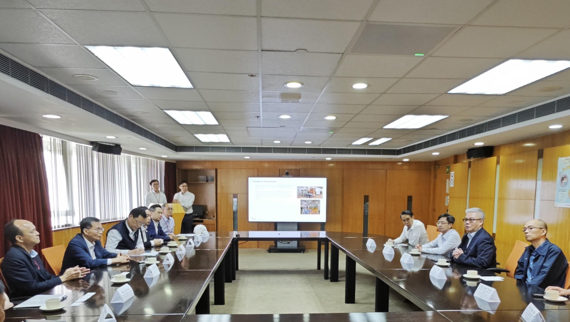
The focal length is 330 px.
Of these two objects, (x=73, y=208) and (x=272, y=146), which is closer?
(x=73, y=208)

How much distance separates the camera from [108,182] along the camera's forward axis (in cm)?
652

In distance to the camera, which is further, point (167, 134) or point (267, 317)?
point (167, 134)

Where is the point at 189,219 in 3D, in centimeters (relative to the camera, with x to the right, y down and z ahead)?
(-241, 147, 822)

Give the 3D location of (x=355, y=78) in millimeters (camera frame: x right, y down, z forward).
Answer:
(592, -698, 2750)

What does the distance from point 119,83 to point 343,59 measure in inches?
78.4

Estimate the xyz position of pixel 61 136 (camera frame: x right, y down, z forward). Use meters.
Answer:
(-3.21, -0.35, 4.68)

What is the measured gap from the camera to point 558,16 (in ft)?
5.58

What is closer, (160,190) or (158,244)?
(158,244)

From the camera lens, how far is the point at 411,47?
212 cm

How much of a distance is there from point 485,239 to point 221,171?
22.6ft

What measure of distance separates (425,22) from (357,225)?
25.8 feet

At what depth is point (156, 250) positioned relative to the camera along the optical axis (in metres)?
4.07

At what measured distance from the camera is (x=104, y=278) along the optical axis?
2752 millimetres

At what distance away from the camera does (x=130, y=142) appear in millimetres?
5391

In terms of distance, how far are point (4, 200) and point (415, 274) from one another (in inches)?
177

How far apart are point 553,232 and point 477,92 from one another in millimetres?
2565

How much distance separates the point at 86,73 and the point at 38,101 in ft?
1.74

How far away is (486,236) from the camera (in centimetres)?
342

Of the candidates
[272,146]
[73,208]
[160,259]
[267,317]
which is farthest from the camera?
[272,146]

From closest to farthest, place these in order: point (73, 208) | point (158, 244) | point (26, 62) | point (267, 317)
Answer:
point (267, 317)
point (26, 62)
point (158, 244)
point (73, 208)

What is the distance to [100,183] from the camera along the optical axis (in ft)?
20.5

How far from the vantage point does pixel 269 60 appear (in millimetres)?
2371
